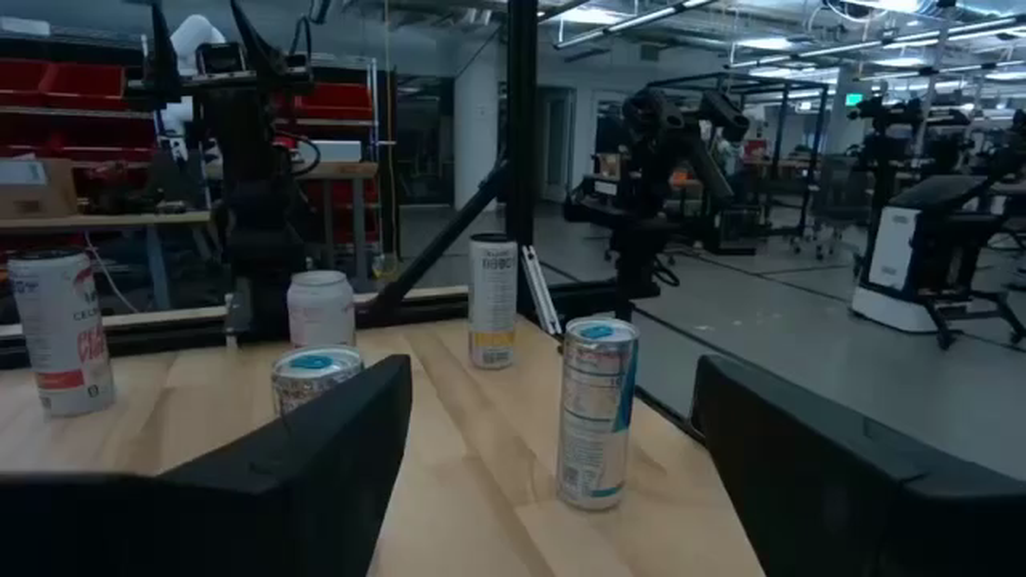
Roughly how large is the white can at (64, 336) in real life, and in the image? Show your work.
True size ≈ 16.1 cm
Edge pixels: (45, 250), (82, 413)
Size in pixels = √((82 - 45)² + (413 - 250)²) = 167 px
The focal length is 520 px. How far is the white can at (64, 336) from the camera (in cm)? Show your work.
Depth = focal length · true size / size in pixels = 520 · 16.1 / 167 = 50.1 cm
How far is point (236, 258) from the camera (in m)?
0.66
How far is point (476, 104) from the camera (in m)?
5.64
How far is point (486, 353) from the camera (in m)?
0.63
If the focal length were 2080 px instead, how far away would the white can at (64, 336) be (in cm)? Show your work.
Depth = focal length · true size / size in pixels = 2080 · 16.1 / 167 = 200.5 cm
